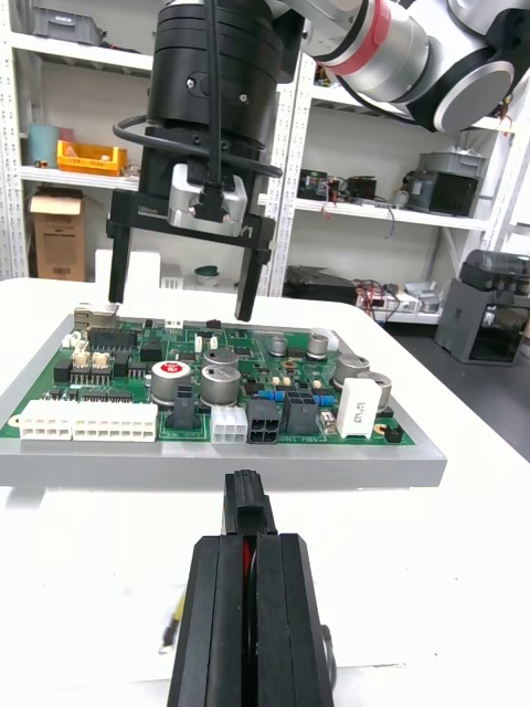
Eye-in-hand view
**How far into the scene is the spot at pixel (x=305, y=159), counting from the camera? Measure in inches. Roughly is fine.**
The camera is 114 inches from the spot at pixel (x=305, y=159).

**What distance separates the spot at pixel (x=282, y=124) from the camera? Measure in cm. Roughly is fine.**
The spot at pixel (x=282, y=124) sits about 239 centimetres away.

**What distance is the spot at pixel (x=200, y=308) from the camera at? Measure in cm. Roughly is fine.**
Depth: 81 centimetres.

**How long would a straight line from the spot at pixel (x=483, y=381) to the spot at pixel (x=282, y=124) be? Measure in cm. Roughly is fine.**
Somewhere around 184 centimetres.

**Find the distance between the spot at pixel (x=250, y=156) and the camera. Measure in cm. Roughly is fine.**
Depth: 30 centimetres.

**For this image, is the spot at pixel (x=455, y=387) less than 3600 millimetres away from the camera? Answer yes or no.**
yes

